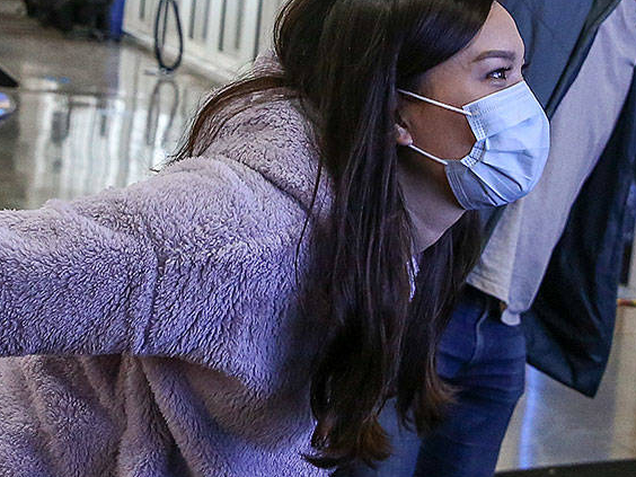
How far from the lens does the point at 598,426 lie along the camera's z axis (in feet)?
15.2

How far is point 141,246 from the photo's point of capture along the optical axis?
3.66 ft

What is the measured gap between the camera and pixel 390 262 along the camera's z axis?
1.28 m

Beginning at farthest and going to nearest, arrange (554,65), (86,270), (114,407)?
(554,65) > (114,407) > (86,270)

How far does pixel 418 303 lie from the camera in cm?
147

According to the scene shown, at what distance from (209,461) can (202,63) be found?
13258mm

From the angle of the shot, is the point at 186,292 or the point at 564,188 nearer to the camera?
the point at 186,292

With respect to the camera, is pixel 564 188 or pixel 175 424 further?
pixel 564 188

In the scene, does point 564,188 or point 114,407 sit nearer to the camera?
point 114,407

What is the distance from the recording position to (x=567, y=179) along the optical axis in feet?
7.50

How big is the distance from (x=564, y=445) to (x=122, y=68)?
10188mm

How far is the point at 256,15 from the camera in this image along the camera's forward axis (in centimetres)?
1229

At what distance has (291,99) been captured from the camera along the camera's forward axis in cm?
130

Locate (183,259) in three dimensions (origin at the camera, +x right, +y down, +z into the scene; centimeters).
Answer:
(-11, 2, 112)

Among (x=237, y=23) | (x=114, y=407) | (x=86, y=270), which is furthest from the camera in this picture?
(x=237, y=23)

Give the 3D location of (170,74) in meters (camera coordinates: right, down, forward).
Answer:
(-1.44, -1.60, 13.77)

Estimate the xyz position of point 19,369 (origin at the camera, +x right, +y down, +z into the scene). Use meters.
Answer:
(-0.29, 0.13, 1.35)

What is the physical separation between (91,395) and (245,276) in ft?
0.78

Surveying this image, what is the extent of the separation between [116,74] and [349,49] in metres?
12.2

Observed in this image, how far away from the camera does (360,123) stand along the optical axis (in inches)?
50.2

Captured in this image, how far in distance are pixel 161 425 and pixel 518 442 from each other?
3.24 metres

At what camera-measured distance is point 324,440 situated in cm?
130
